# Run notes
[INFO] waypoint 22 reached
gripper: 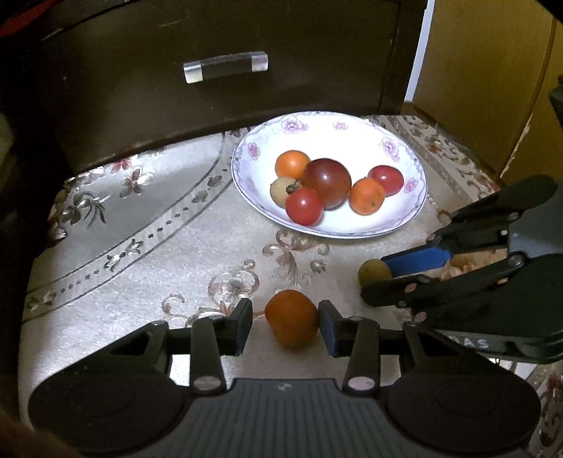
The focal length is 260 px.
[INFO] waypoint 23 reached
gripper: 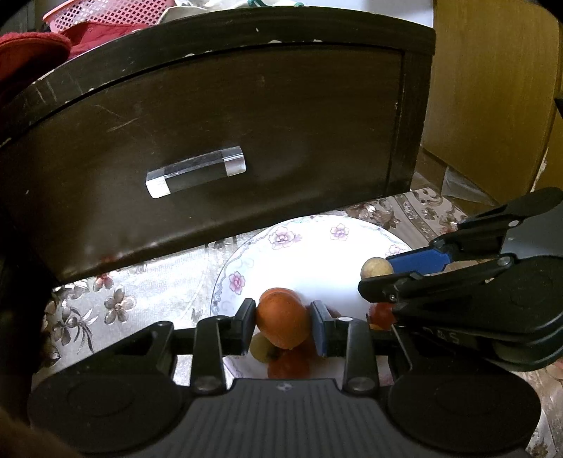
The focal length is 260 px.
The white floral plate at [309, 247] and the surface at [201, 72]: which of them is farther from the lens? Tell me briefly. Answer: The white floral plate at [309, 247] is the farther one.
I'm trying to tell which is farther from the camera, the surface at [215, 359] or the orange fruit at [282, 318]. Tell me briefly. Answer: The orange fruit at [282, 318] is the farther one.
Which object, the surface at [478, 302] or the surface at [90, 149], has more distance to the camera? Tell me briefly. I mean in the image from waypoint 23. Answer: My answer is the surface at [90, 149].
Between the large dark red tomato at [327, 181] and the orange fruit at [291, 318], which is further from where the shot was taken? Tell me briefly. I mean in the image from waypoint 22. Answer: The large dark red tomato.
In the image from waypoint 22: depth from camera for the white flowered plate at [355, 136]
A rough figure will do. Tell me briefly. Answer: It's 27 centimetres away.
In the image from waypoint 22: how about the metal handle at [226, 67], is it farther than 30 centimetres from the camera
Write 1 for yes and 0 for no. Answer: 0
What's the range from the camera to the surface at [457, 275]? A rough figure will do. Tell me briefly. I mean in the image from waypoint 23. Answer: About 10 centimetres.
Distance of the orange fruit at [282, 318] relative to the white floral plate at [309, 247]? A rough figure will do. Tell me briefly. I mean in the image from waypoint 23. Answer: About 12 centimetres, straight-line.
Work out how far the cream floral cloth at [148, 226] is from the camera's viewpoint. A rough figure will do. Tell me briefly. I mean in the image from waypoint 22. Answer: Approximately 22 centimetres.
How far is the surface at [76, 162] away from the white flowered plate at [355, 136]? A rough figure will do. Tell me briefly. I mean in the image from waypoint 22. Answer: Looks like 34 centimetres.
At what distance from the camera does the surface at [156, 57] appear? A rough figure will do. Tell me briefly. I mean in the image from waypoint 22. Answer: Estimated at 19 centimetres.
